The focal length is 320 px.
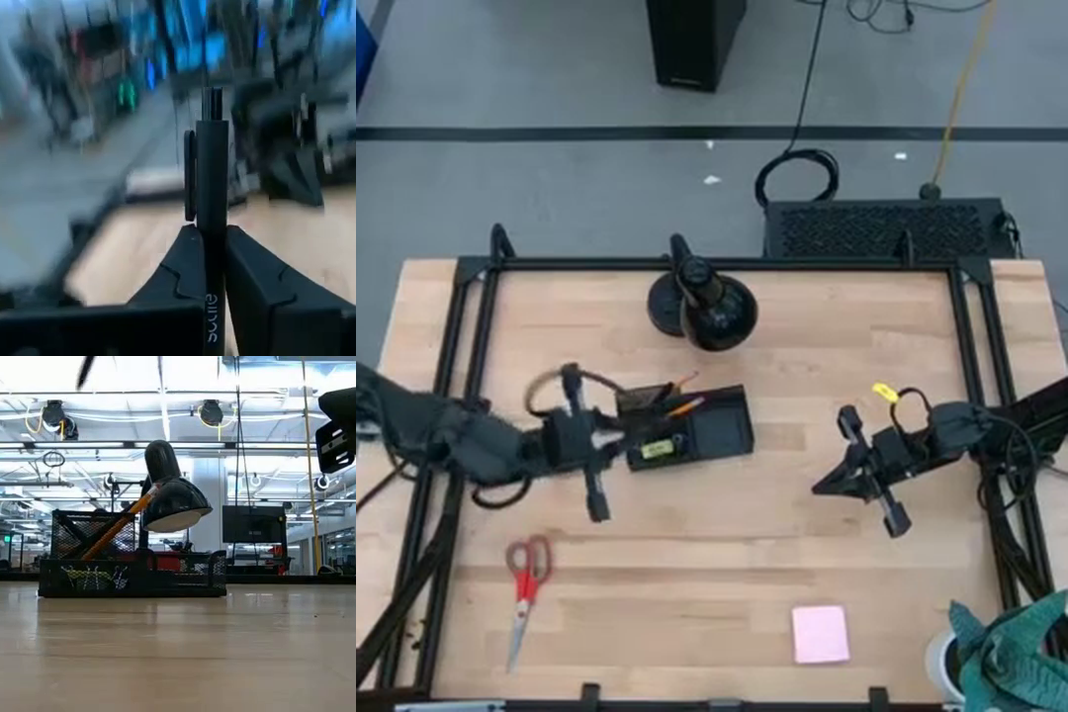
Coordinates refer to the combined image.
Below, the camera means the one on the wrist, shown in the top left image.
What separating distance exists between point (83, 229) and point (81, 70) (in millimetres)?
3972

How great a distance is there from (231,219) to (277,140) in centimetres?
28.2

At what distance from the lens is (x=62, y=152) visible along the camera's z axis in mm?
4254

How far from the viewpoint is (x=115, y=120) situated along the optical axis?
4774 mm

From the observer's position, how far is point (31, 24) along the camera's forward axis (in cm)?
411.7

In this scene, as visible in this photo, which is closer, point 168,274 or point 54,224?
point 168,274

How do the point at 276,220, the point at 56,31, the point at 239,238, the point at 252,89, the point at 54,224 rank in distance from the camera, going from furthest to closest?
the point at 56,31, the point at 54,224, the point at 276,220, the point at 252,89, the point at 239,238

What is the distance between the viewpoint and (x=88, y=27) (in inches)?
170.58

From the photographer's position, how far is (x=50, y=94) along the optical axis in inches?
165.26

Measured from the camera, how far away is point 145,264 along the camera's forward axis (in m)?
0.593

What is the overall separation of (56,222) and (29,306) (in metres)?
2.568

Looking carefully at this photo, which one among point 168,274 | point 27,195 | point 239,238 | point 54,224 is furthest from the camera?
point 27,195

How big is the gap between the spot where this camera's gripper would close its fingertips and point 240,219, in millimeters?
537

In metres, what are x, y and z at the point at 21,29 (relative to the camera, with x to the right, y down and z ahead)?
(-2.025, -1.922, 4.163)

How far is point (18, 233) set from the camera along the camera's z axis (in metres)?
2.717

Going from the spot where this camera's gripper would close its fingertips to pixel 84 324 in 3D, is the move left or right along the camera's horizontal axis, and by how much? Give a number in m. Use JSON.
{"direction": "left", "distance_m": 0.023}

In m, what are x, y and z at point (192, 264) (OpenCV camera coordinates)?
(0.003, 0.021, 0.076)

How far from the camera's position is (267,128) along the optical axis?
384 mm

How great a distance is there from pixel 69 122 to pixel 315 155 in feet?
14.234

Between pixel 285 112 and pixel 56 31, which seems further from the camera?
pixel 56 31

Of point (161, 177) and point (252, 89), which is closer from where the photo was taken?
point (252, 89)

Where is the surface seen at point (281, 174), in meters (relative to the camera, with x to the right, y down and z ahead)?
(0.116, -0.004, 0.356)

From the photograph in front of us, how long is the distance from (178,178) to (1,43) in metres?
4.424

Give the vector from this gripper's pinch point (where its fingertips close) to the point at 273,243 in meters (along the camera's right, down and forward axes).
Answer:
(0.151, 0.093, 0.436)

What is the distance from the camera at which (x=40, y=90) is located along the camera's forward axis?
4.161 metres

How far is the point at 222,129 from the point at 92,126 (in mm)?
4381

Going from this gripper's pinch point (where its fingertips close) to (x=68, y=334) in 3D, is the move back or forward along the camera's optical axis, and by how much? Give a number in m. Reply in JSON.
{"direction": "back", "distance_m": 0.073}
